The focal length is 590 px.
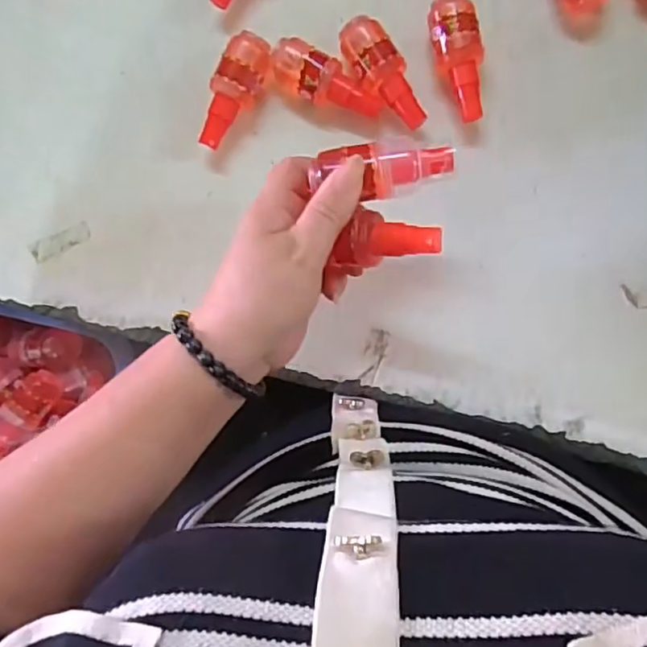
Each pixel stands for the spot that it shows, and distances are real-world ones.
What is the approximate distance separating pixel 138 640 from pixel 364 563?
7.9cm

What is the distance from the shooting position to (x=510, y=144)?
1.286 ft

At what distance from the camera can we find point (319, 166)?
31.2cm

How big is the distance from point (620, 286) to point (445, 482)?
19.5cm

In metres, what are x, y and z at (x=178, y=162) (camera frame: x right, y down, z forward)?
(-0.101, -0.112, 0.409)

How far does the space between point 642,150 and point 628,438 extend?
0.189 m

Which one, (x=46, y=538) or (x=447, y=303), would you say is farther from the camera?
(x=447, y=303)

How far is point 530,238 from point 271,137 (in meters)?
0.189

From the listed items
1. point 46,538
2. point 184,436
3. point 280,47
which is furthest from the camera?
point 280,47

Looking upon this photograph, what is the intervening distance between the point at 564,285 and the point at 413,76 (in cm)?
17.4

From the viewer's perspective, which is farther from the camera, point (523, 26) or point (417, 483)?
point (523, 26)

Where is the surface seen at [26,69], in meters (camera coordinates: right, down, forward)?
(-0.213, -0.182, 0.422)

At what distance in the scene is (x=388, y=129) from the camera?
1.301 feet

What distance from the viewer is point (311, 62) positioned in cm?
37.2

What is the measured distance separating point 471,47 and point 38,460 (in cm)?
34.3

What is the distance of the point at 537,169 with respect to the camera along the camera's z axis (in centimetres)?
38.9

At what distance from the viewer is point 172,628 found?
7.66 inches

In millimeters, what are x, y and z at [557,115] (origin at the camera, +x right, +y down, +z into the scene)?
(154, -137, 387)

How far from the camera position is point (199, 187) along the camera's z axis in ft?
1.334

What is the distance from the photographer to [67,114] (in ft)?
1.377

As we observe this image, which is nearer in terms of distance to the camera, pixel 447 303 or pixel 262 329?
pixel 262 329

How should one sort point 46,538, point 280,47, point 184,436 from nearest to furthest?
point 46,538, point 184,436, point 280,47

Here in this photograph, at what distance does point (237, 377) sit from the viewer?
292 millimetres
